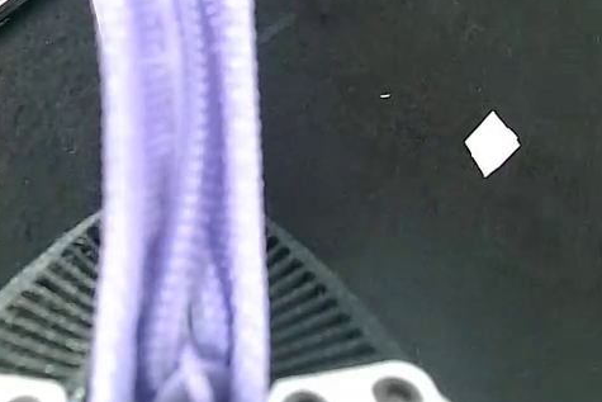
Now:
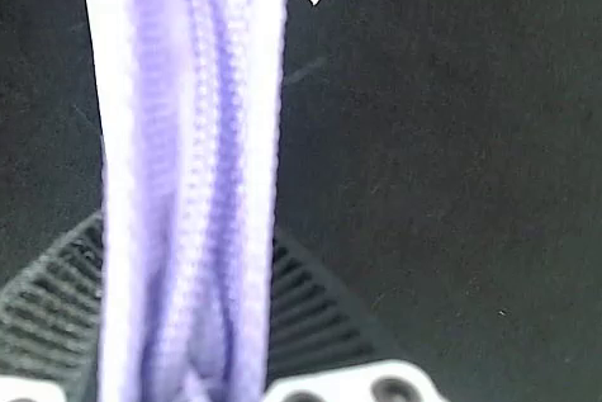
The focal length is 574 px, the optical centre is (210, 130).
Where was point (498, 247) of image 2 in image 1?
out of view
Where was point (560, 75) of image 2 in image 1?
out of view
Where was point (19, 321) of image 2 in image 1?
on the gripper
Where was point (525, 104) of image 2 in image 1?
out of view
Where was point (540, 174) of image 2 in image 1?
out of view
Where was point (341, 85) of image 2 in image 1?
[506, 257]
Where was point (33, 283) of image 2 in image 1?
on the gripper
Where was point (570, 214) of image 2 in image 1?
out of view
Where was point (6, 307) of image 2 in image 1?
on the gripper
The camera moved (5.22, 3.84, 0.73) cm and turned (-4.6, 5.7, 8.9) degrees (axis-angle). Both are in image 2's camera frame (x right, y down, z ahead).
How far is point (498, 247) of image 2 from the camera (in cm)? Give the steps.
Same point in image 1: out of view, so can't triangulate
Depth ≈ 29.5 cm
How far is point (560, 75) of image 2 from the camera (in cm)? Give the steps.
Same point in image 1: out of view, so can't triangulate
Depth ≈ 29.6 cm
